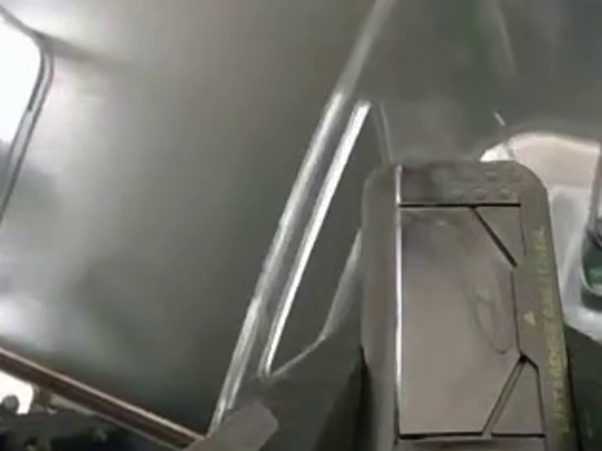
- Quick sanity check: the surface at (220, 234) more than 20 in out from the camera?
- No
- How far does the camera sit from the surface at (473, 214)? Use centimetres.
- About 10.0 cm
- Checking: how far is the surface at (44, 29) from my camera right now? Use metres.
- About 0.353 m
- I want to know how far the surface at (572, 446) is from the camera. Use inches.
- About 3.1 in
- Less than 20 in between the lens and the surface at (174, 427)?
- Yes
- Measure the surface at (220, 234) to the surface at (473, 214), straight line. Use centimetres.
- About 19.4 cm
